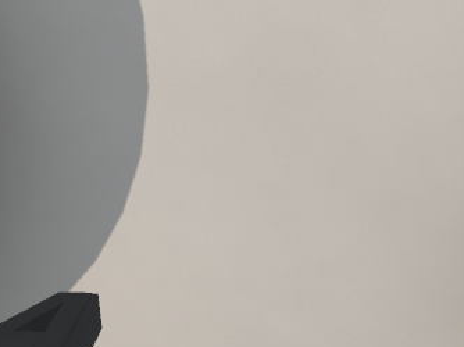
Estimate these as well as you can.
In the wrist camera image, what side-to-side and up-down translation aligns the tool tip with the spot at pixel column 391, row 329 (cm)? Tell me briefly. Shift 1.6 cm to the right and 4.9 cm down.
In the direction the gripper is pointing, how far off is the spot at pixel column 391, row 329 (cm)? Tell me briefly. About 5.4 cm, forward only.
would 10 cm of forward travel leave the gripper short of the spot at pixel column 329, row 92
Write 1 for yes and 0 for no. 0
